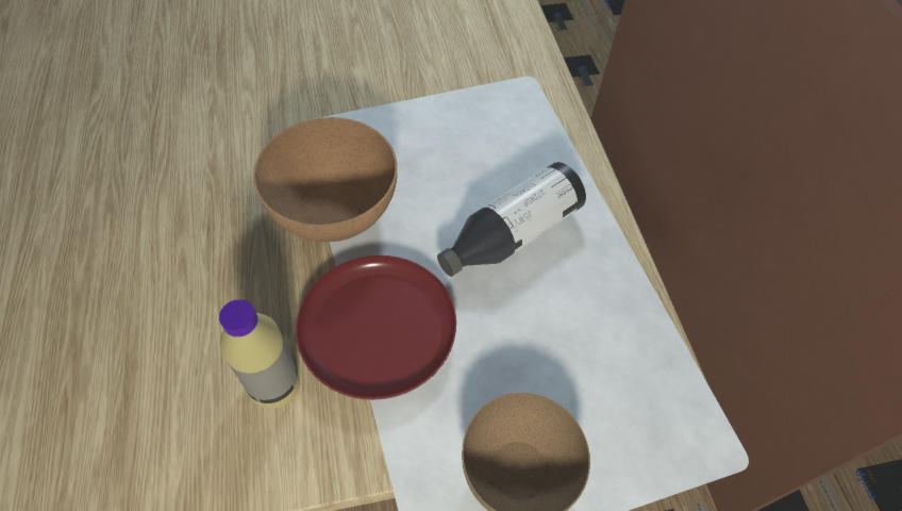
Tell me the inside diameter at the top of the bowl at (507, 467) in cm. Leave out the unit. 11.5
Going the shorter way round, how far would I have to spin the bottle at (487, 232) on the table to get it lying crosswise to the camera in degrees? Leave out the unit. 38
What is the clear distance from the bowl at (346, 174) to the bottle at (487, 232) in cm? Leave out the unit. 8.0
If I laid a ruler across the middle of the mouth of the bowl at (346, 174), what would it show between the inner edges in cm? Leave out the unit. 15.9
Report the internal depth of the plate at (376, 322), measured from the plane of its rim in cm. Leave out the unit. 1.7
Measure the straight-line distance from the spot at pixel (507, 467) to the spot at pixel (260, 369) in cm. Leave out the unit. 25.8
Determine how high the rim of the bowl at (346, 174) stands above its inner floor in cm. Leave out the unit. 7.7
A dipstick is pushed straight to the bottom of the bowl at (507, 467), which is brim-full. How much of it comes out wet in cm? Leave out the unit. 5.6
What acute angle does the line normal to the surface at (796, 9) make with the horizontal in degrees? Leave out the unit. 0
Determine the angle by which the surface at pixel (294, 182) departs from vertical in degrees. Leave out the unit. 37
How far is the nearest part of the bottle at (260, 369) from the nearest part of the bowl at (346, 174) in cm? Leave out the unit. 12.3
